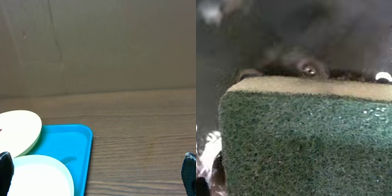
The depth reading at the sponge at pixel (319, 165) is 75 mm.
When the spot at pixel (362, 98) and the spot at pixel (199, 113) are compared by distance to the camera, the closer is the spot at pixel (362, 98).
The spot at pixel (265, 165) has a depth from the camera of 77 mm.
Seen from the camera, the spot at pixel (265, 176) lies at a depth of 78 mm.
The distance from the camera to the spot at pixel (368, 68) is 91 mm.
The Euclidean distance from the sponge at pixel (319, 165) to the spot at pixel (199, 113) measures 58 mm.
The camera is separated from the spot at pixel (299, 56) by 93 mm.
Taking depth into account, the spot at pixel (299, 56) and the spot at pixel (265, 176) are 46 mm apart.
